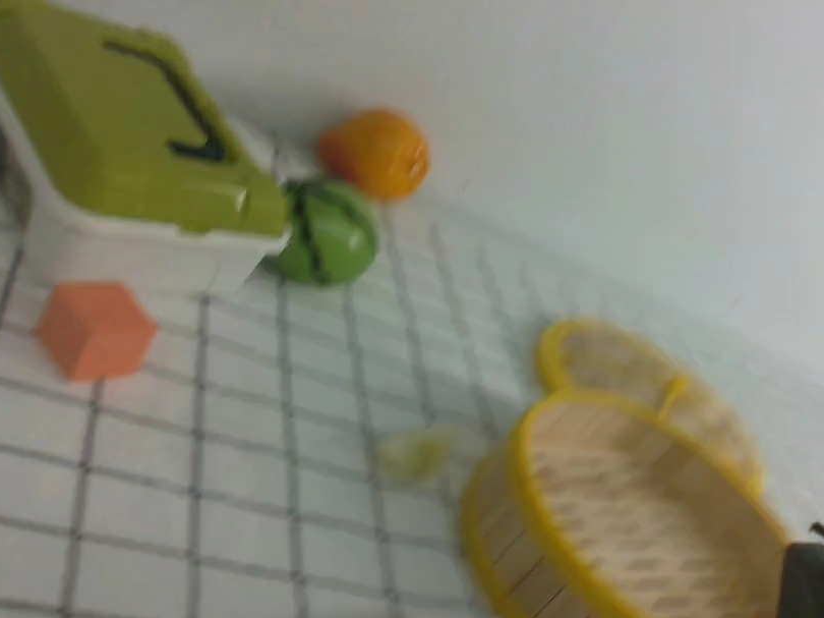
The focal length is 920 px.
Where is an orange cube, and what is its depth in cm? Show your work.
Position in the image: (95, 332)
Edges: (53, 361), (135, 298)
Size in pixels = sqrt((135 - 53)**2 + (361 - 298)**2) = 103 px
Physical size ~ 4.9 cm
Depth = focal length * physical size / size in pixels = 920 * 4.9 / 103 = 43.8 cm
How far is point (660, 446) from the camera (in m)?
0.645
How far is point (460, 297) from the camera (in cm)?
80.2
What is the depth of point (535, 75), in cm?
77.5
